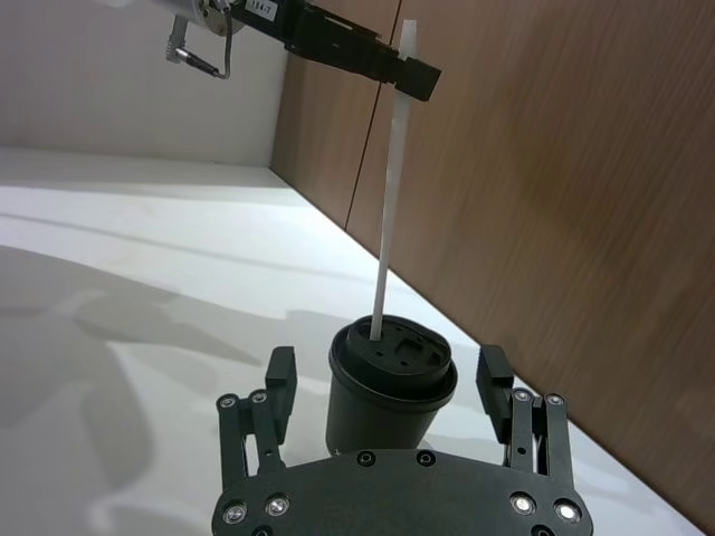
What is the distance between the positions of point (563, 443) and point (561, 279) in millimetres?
348

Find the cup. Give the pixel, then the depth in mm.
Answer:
[391,385], 271 mm

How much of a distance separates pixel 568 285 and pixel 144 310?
0.430 meters

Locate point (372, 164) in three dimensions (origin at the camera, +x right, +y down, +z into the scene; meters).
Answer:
(0.021, -0.166, 0.707)

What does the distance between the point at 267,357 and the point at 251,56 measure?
0.696 meters

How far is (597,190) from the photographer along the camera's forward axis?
41.2 centimetres

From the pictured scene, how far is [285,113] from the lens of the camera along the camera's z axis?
949 mm

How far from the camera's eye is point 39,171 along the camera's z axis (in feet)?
2.307

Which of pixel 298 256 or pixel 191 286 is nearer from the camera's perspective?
pixel 191 286

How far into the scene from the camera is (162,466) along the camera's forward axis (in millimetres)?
296

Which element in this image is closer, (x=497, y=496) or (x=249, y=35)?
(x=497, y=496)

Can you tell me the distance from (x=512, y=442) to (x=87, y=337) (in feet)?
1.270

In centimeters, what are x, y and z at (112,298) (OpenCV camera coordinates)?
(-25.4, 3.2, 44.7)

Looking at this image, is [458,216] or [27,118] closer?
[458,216]

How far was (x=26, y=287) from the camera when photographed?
432mm

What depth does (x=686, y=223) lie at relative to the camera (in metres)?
0.354

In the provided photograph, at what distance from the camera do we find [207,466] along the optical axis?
0.997 feet

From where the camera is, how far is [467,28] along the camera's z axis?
0.524m
